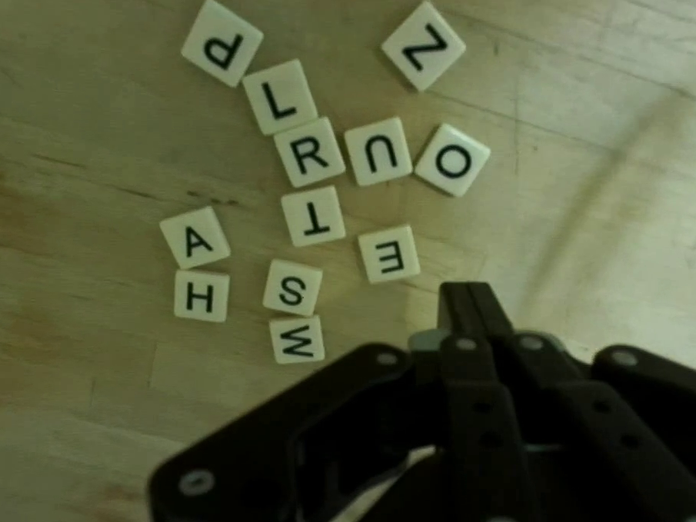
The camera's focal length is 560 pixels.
<question>Give me the range from the camera to the light wooden counter at pixel (55, 415).</question>
<answer>Approximately 23.3 centimetres</answer>
<question>checking depth order, the surface at (254, 177) or the surface at (60, 478) nearer the camera?</question>
<answer>The surface at (254, 177)</answer>
<question>Which is closer: the surface at (477, 24), the surface at (414, 495)?</question>
<answer>The surface at (414, 495)</answer>
<question>How far apart are the surface at (639, 155) and the light wooden counter at pixel (55, 415) in real space, point to point?</question>
<answer>Approximately 24.2 centimetres</answer>
<question>i need the depth for the surface at (639, 155)</question>
<answer>Approximately 18.5 centimetres</answer>
<question>Which of the surface at (141, 513) and the surface at (437, 191) is at the front, depth-wise?</question>
<answer>The surface at (141, 513)</answer>
<question>Estimate, in the real 3D scene, the distance from the surface at (477, 24) to the surface at (60, 478).</question>
<answer>Approximately 24.6 centimetres</answer>
